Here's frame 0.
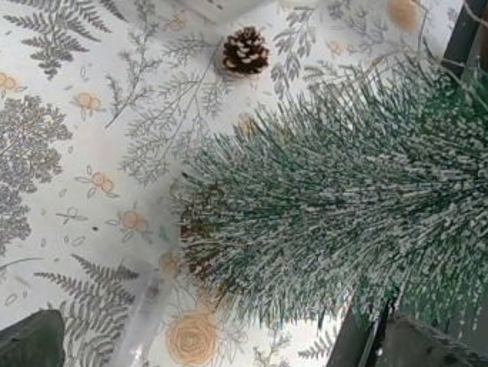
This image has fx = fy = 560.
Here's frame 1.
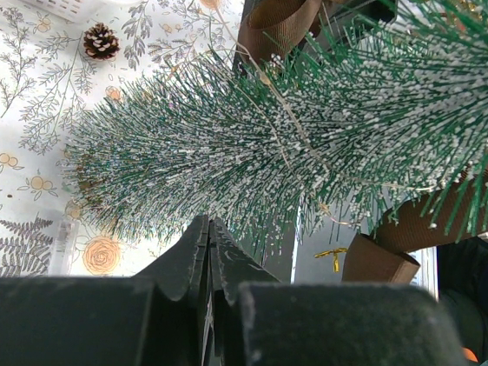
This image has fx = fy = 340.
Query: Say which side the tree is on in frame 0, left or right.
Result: right
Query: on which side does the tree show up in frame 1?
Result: right
